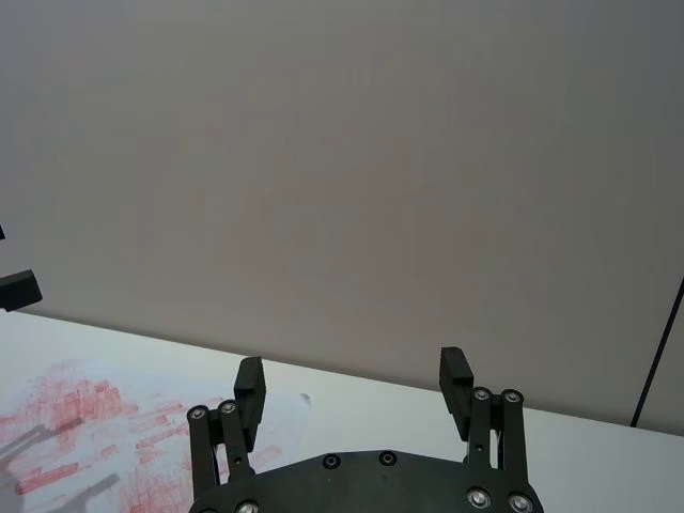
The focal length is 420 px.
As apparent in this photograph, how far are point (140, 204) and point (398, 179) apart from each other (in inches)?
10.83

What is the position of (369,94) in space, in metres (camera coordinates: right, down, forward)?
(0.021, -0.128, 0.331)

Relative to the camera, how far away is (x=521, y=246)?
0.344 meters

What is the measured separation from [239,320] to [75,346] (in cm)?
18.7

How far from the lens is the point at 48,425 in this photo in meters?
0.373

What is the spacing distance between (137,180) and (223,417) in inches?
14.45

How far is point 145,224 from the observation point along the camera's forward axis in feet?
1.478

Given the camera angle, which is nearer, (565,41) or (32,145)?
(565,41)

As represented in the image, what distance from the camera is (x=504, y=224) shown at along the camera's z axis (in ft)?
1.118

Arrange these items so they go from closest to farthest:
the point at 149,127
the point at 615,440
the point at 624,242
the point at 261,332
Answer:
the point at 624,242
the point at 615,440
the point at 149,127
the point at 261,332

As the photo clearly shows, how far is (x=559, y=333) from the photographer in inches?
14.34

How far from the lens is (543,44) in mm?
284

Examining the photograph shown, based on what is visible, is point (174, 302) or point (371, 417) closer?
point (371, 417)

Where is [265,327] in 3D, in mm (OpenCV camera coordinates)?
(-84, 77, 459)

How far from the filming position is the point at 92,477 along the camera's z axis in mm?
332

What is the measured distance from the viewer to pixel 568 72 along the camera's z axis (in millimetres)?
286

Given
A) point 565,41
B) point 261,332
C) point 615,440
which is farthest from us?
point 261,332

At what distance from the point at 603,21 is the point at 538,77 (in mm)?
47

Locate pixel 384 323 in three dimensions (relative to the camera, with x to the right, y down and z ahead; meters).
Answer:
(0.041, 0.065, 0.414)

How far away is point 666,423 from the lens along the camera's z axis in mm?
369

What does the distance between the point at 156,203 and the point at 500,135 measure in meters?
0.336

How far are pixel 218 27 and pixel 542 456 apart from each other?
0.449 m

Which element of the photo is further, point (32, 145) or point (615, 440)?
point (32, 145)
